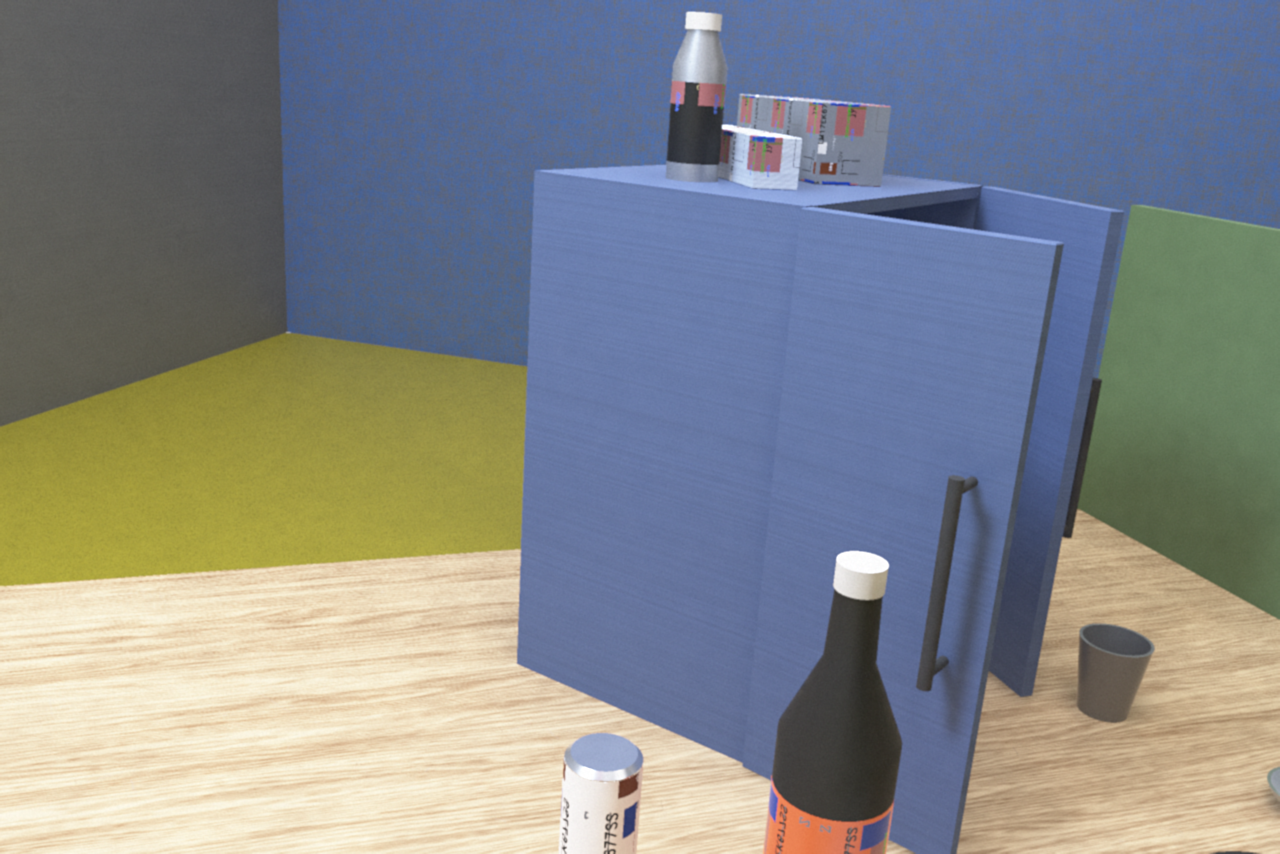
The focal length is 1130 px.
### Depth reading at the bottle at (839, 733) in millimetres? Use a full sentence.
Looking through the camera, the bottle at (839, 733) is about 662mm away.

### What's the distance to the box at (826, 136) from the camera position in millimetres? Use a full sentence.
The camera's distance to the box at (826, 136) comes out to 1021mm.

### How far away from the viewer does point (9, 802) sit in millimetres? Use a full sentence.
Point (9, 802) appears at a camera distance of 868mm.

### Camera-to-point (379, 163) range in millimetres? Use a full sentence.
The range from the camera to point (379, 163) is 4569mm.

